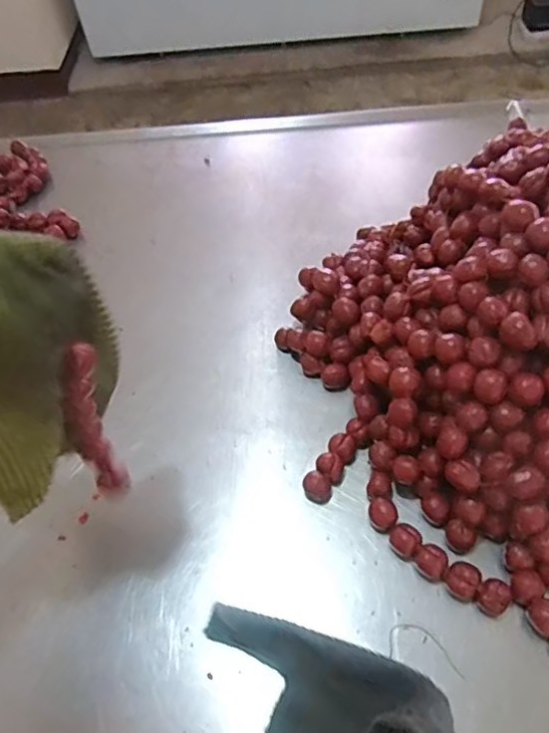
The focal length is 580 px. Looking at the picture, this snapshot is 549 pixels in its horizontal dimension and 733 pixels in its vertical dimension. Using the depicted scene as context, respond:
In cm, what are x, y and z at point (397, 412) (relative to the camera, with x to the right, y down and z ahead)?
(14.3, 5.3, 67.8)

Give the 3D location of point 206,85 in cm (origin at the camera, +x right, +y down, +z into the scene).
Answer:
(-30.2, -124.2, 258.3)

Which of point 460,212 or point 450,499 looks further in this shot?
point 460,212

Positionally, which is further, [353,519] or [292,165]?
[292,165]

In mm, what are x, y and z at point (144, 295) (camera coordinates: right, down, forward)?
(-213, -115, 947)

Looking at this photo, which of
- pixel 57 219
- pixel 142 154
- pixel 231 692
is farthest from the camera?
pixel 142 154

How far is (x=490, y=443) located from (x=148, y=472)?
41.7 centimetres

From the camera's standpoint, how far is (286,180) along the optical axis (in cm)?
105.3

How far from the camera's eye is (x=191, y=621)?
64.4 centimetres

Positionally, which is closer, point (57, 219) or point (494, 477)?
point (494, 477)

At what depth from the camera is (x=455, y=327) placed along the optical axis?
668 millimetres

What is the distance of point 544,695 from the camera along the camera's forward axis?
1.911ft

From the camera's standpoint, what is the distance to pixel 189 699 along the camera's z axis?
0.602m

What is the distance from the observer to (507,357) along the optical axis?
63.6 cm

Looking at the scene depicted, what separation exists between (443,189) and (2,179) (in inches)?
31.05

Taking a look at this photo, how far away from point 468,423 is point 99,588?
1.502 ft

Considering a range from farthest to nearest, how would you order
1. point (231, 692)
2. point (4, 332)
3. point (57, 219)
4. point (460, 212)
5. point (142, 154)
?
point (142, 154) > point (57, 219) > point (460, 212) > point (231, 692) > point (4, 332)

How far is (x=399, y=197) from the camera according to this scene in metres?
1.020

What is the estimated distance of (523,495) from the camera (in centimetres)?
59.2

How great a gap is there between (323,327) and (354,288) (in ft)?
0.232

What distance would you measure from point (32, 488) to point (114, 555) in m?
0.196

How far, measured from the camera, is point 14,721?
1.976ft

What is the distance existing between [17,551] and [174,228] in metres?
0.576
